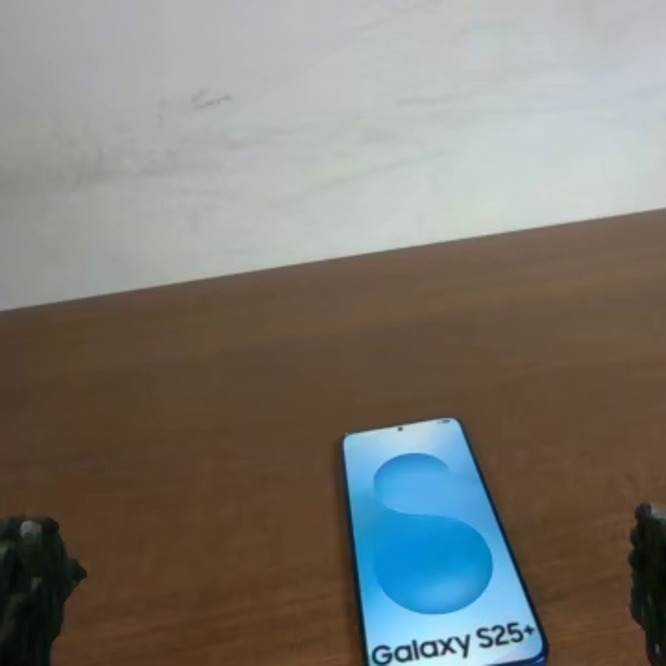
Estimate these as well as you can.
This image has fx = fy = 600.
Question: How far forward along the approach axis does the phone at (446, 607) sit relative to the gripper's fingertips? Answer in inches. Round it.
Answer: around 5 in

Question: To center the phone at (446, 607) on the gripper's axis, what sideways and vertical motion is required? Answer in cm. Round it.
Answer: 4 cm right, 16 cm down

